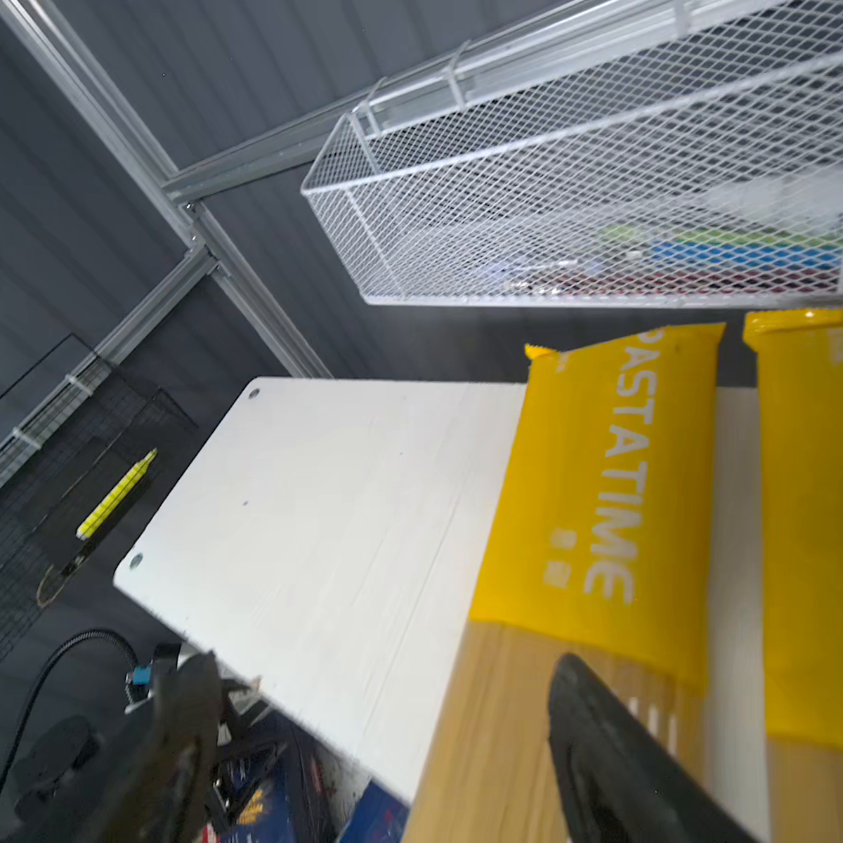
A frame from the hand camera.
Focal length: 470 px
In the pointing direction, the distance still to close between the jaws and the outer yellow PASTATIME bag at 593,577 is 6.1 centimetres.
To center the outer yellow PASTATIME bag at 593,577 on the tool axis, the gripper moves 7.5 centimetres to the right and 3.6 centimetres down.
